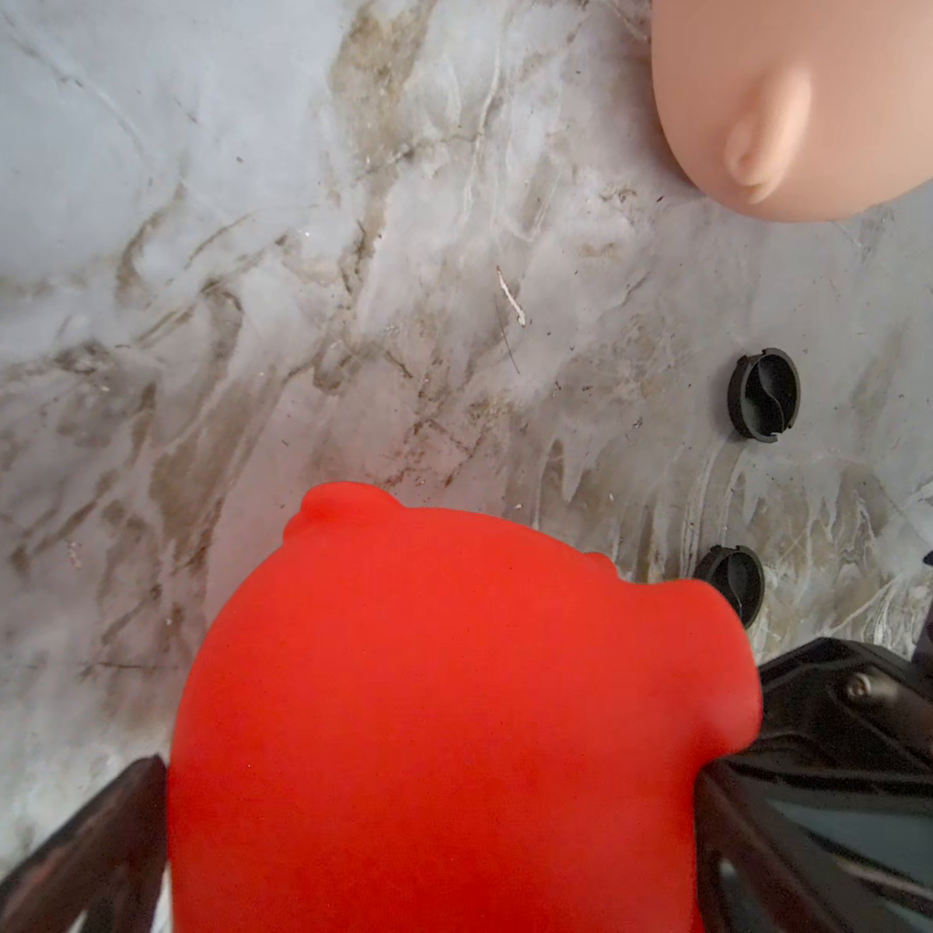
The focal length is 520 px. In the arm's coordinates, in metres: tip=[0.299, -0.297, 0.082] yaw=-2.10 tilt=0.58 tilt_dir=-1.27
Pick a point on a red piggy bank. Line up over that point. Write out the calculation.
Red piggy bank: at (456, 714)
Spot straight below the gripper: (429, 781)
Offset right in the picture ≈ -0.003 m
Offset up in the picture ≈ 0.019 m
Picture right, in the arm's axes = (cos(yaw), sin(yaw)) = (cos(-2.10), sin(-2.10)) = (-0.505, -0.863)
Picture up, in the arm's axes = (-sin(yaw), cos(yaw)) = (0.863, -0.505)
Move = offset right · picture right + offset up · picture up = -0.003 · (-0.505, -0.863) + 0.019 · (0.863, -0.505) = (0.018, -0.007) m
Goal = tip + move = (0.299, -0.297) + (0.018, -0.007) = (0.317, -0.304) m
Distance to move = √(0.018² + (-0.007)²) = 0.019 m
Already lined up (within 0.02 m)? 0.019 < 0.02, so yes
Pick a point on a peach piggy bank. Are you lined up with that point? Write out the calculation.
Peach piggy bank: at (823, 102)
Spot straight below the gripper: (429, 781)
Offset right in the picture ≈ 0.107 m
Offset up in the picture ≈ 0.137 m
Picture right, in the arm's axes = (cos(yaw), sin(yaw)) = (cos(-2.10), sin(-2.10)) = (-0.505, -0.863)
Picture up, in the arm's axes = (-sin(yaw), cos(yaw)) = (0.863, -0.505)
Move = offset right · picture right + offset up · picture up = 0.107 · (-0.505, -0.863) + 0.137 · (0.863, -0.505) = (0.064, -0.162) m
Goal = tip + move = (0.299, -0.297) + (0.064, -0.162) = (0.363, -0.459) m
Distance to move = √(0.064² + (-0.162)²) = 0.174 m
Lined up (within 0.02 m)? 0.174 ≥ 0.02, so no
